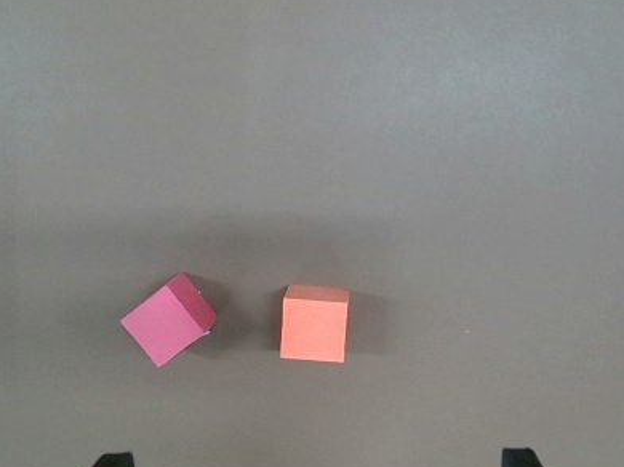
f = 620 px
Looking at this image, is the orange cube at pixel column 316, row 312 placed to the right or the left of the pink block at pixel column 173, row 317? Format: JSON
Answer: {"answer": "right"}
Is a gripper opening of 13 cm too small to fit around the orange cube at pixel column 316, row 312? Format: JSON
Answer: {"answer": false}
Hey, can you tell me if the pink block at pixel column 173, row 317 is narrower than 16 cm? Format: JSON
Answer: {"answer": true}
